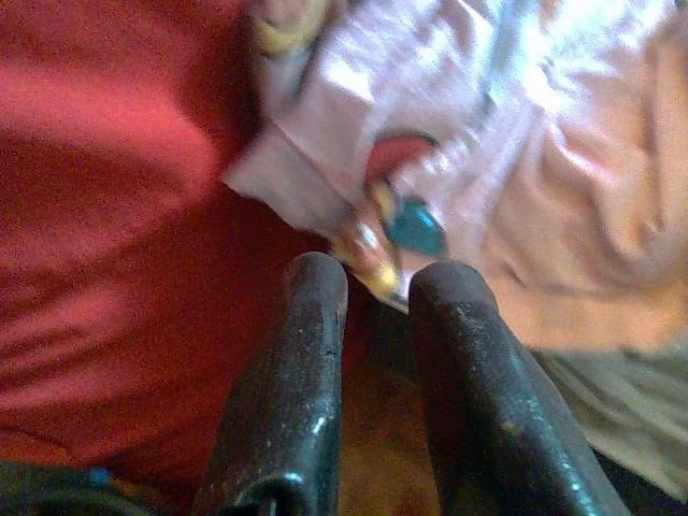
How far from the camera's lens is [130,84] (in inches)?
6.93

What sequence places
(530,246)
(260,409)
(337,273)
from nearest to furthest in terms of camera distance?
1. (260,409)
2. (337,273)
3. (530,246)

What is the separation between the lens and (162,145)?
206 mm

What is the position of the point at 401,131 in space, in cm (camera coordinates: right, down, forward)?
(3.2, -7.4, 25.3)

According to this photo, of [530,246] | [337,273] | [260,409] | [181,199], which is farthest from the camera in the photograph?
[530,246]

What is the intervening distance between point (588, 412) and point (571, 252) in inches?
7.55

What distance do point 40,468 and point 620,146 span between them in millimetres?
447

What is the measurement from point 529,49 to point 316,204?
168 millimetres

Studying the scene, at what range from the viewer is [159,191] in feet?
0.718

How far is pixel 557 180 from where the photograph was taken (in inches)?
10.32

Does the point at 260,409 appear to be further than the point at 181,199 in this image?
No

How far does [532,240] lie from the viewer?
0.266 m

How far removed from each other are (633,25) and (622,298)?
0.217m

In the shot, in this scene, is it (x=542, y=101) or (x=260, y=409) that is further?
(x=542, y=101)

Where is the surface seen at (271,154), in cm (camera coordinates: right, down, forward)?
(-4.3, -6.1, 25.0)

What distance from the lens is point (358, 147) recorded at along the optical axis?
250mm

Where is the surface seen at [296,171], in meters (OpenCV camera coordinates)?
(-0.030, -0.052, 0.257)

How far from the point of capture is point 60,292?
0.211 metres

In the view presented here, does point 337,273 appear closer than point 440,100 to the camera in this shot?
Yes

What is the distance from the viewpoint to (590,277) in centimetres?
24.8

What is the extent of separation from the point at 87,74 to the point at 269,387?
15.1 centimetres

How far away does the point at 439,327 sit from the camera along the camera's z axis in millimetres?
75

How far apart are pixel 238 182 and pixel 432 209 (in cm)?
11.8
